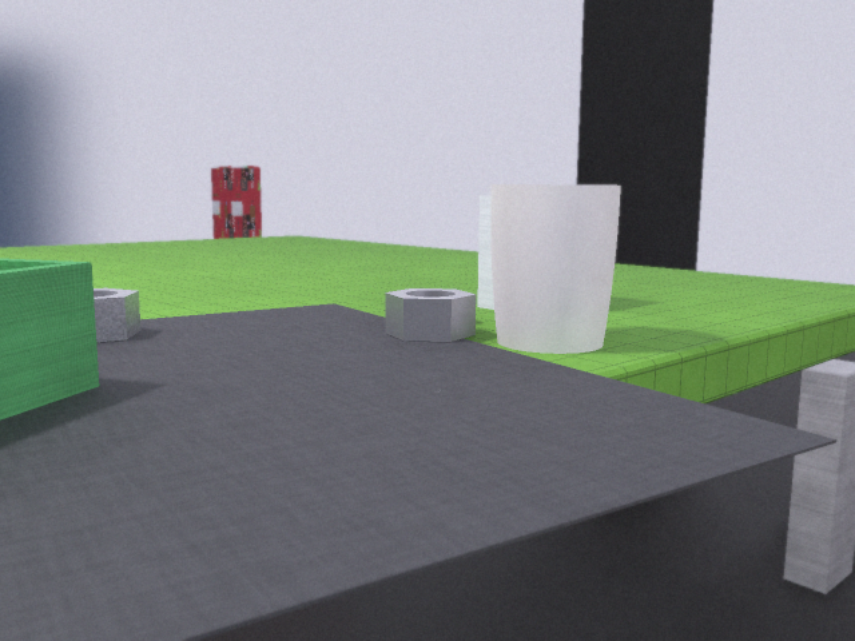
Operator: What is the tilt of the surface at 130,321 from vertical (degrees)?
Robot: 0
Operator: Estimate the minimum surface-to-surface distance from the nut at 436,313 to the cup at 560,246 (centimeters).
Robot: 1.0
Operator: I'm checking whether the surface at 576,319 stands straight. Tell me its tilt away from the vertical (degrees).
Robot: 6
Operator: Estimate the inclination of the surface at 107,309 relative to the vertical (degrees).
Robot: 0
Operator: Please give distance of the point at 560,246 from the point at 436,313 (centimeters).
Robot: 6.7
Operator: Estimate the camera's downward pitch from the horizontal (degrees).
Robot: 10
